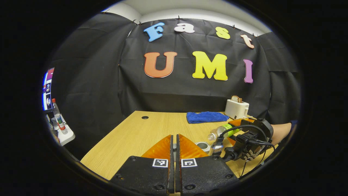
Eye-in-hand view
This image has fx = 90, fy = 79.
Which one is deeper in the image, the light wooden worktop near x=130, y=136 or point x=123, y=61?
point x=123, y=61
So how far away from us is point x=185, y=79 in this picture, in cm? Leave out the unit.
69.2
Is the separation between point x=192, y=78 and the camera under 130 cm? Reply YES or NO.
YES
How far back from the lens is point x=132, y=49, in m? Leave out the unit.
0.661
